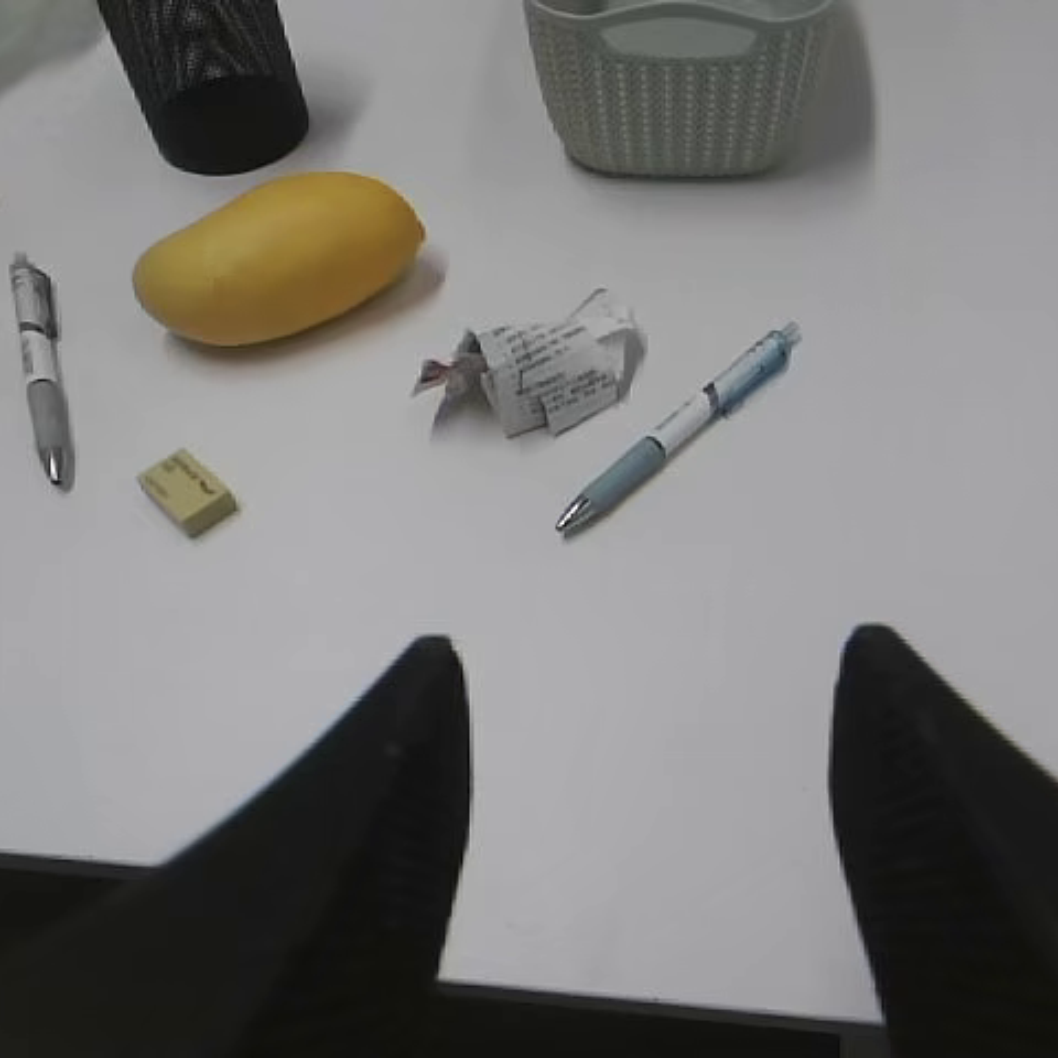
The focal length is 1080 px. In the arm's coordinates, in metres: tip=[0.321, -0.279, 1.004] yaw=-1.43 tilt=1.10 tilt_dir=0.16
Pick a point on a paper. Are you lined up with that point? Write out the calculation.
Paper: pixel (543, 364)
Where the gripper would land if lowered vertically: below the image
Error right in the image ≈ -0.044 m
Error up in the image ≈ 0.244 m
Image right, in the arm's axes = (cos(yaw), sin(yaw)) = (cos(-1.43), sin(-1.43)) = (0.140, -0.990)
Image up, in the arm's axes = (-sin(yaw), cos(yaw)) = (0.990, 0.140)
Move = error right × image right + error up × image up = -0.044 × (0.140, -0.990) + 0.244 × (0.990, 0.140) = (0.235, 0.078) m
Target = tip + move = (0.321, -0.279) + (0.235, 0.078) = (0.556, -0.201) m
Length of the move = √(0.235² + 0.078²) = 0.248 m
Lined up (within 0.02 m)? 0.248 ≥ 0.02, so no
